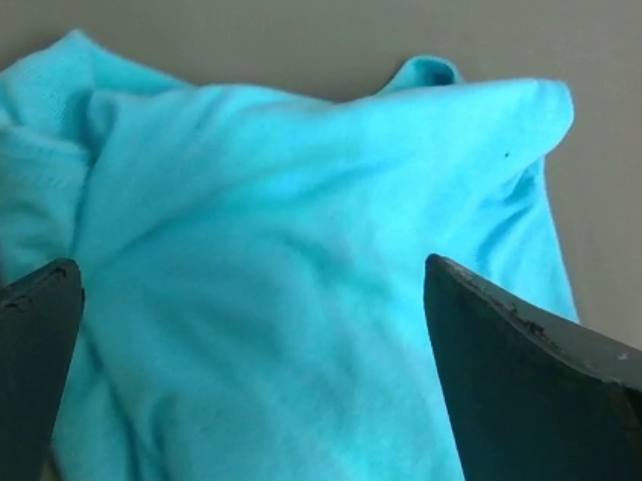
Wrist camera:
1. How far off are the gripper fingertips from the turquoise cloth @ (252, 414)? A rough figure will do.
41 millimeters
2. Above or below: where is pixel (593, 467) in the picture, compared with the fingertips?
below
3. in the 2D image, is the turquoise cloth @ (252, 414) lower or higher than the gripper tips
lower
